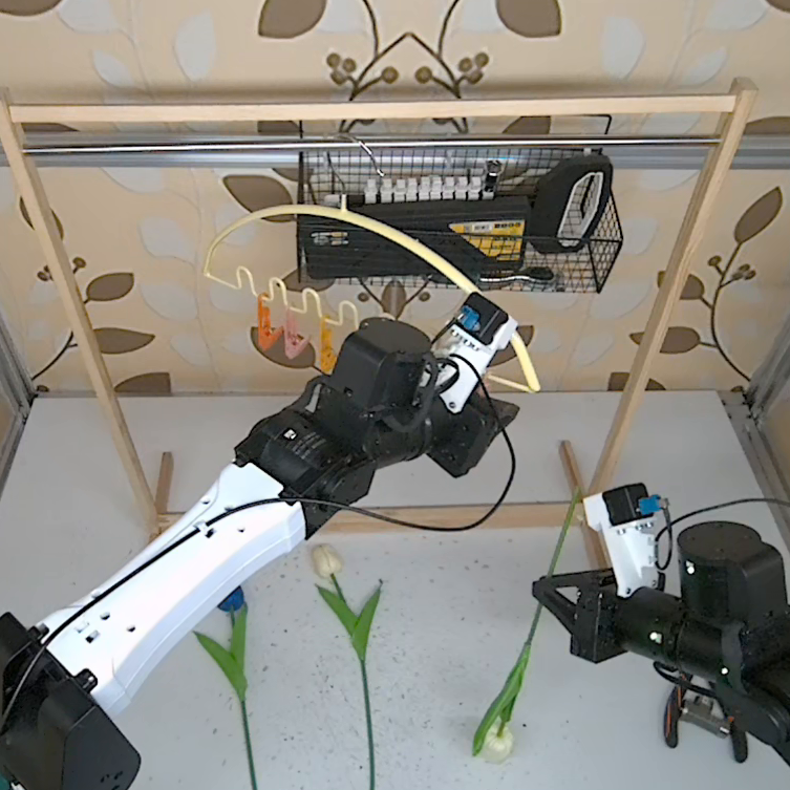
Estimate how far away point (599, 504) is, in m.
0.665
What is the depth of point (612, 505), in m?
0.660
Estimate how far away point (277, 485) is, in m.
0.526
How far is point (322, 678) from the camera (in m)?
0.936
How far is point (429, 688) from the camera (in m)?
0.926
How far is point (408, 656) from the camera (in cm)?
95.5
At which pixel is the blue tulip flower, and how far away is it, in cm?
(235, 661), 93.3 cm
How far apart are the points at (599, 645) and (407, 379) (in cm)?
28.2
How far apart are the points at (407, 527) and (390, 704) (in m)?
0.458
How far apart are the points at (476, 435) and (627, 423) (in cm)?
33.7
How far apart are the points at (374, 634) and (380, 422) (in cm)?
44.6
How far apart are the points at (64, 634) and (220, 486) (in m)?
0.137
